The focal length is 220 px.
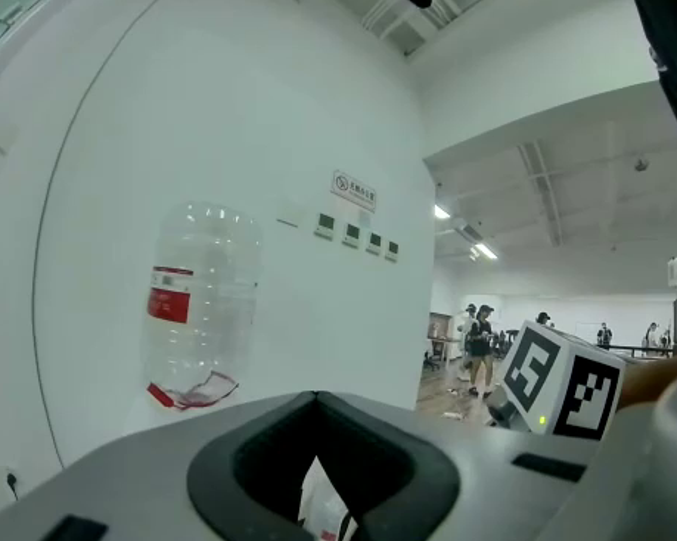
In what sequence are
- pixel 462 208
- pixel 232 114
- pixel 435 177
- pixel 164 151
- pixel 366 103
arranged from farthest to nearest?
pixel 462 208, pixel 435 177, pixel 366 103, pixel 232 114, pixel 164 151

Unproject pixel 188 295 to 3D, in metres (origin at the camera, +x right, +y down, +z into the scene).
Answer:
(-0.270, 0.043, 0.346)

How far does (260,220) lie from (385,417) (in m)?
0.724

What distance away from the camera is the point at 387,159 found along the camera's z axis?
44.98 inches

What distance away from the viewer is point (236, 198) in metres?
0.665

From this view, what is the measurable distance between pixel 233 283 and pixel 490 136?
152.3 cm

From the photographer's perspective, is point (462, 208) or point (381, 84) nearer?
point (381, 84)

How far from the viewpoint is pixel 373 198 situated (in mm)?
1039

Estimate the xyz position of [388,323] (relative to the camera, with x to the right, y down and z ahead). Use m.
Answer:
(0.236, 0.245, 1.012)

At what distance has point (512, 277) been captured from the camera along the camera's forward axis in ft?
15.629

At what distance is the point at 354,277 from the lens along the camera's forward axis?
91.9 centimetres

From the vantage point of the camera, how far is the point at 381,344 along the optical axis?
97.1 cm

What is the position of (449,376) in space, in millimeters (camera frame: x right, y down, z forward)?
(2296, 2122, 4056)

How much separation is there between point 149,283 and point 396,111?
5.287 ft

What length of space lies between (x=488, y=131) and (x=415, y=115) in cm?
58.1

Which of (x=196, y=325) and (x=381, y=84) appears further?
(x=381, y=84)

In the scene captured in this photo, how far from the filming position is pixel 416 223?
123.0 centimetres

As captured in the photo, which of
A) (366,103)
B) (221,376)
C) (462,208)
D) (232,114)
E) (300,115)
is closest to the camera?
(221,376)

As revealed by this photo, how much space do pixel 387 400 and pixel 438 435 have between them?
1084 mm

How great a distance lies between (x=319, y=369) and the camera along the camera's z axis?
774 mm

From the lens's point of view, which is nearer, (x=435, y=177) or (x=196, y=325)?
(x=196, y=325)

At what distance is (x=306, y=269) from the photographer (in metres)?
0.790

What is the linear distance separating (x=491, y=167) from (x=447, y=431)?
3968 mm
